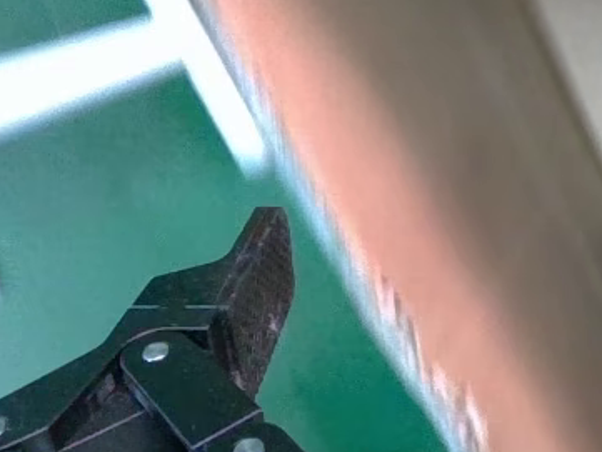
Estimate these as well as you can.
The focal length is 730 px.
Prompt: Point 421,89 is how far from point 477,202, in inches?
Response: 2.1 inches

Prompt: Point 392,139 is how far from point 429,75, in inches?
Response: 1.7 inches

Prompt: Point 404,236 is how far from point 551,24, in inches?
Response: 7.7 inches

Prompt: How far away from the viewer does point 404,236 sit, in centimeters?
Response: 26.5 centimeters

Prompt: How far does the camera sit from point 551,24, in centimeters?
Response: 38.4 centimeters

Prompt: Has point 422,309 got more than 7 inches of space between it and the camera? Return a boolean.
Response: True

